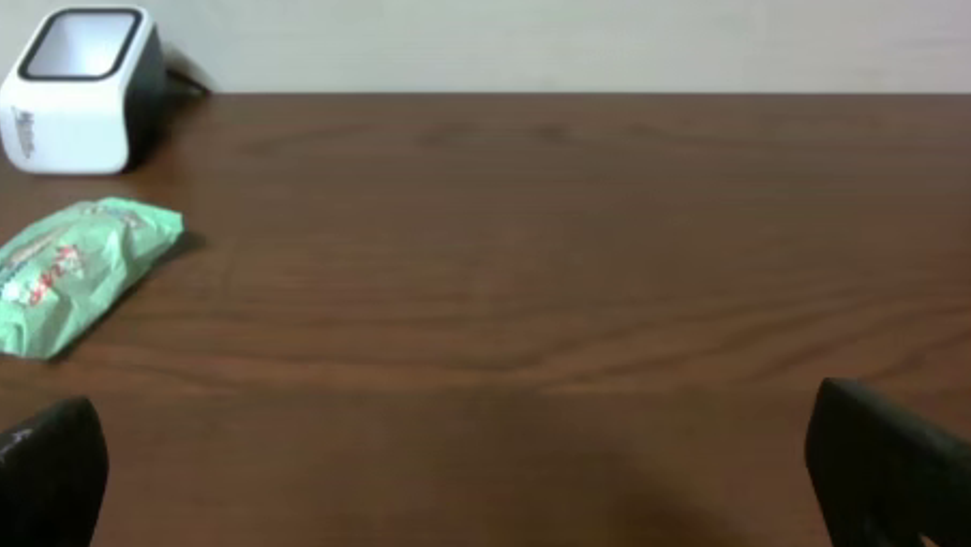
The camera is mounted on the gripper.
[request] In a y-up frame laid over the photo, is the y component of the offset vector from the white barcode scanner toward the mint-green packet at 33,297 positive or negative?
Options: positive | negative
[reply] negative
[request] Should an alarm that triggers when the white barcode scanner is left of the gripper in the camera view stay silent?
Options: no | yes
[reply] no
